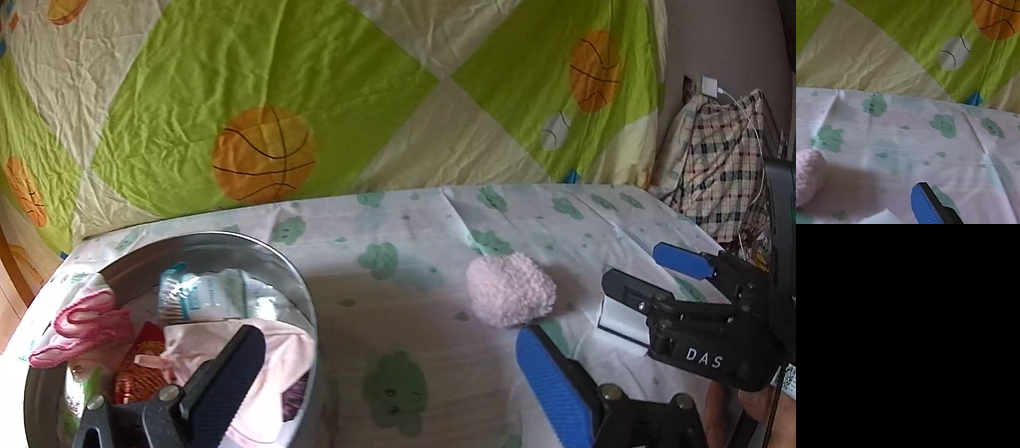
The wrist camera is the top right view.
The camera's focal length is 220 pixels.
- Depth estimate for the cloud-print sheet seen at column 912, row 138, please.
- Approximately 0.310 m.
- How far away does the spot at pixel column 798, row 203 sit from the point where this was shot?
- Approximately 0.155 m.
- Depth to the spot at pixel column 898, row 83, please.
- Approximately 0.421 m.
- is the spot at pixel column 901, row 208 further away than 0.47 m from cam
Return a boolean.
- False
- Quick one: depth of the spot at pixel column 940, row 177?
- Approximately 0.249 m.
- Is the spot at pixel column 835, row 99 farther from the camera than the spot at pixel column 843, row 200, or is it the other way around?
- The spot at pixel column 835, row 99.
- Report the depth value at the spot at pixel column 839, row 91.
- Approximately 0.391 m.
